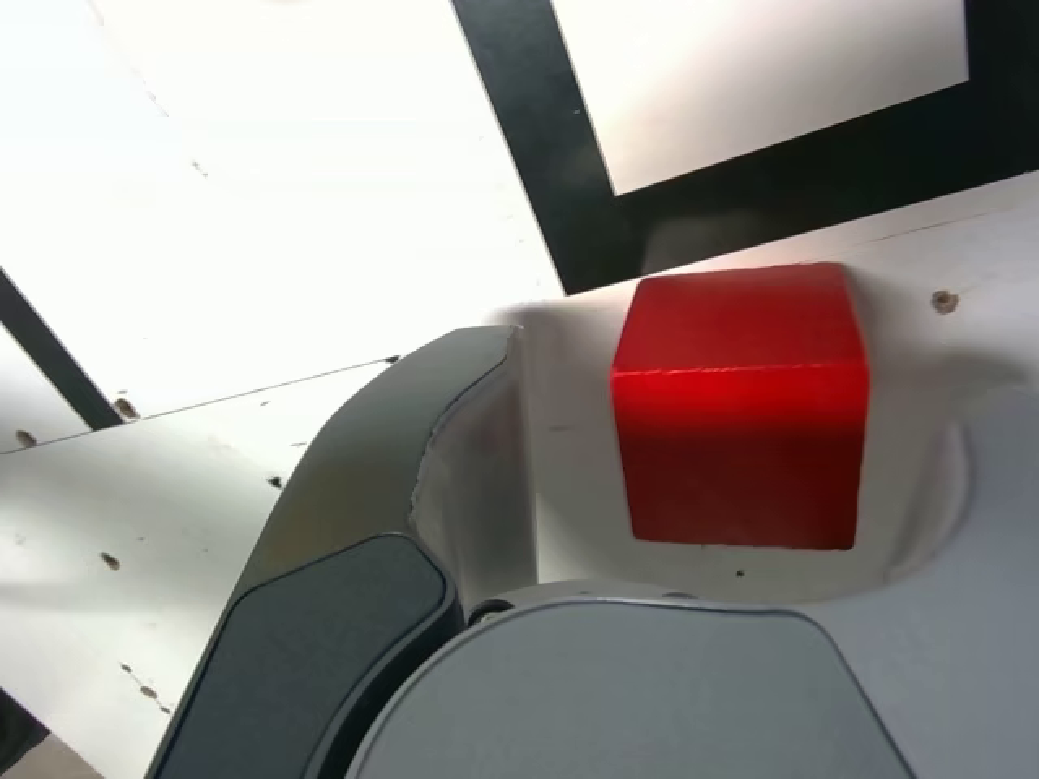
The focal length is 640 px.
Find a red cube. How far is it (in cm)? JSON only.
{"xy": [741, 374], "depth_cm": 9.8}
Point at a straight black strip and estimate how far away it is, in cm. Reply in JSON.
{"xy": [23, 317], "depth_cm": 20.5}
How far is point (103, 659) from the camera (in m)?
0.344
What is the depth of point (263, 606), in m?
0.069
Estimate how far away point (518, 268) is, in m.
0.146
